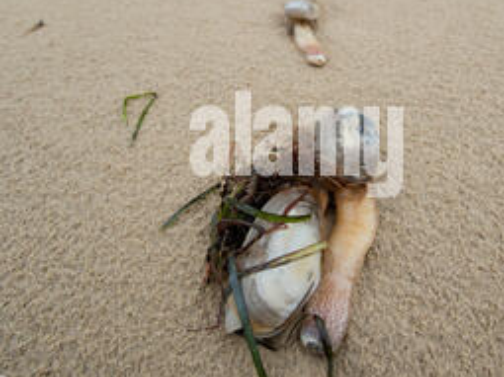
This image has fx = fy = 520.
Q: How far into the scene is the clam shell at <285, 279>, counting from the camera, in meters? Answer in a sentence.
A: It's roughly 0.29 m from the lens.
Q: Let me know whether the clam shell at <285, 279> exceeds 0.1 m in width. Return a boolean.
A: False
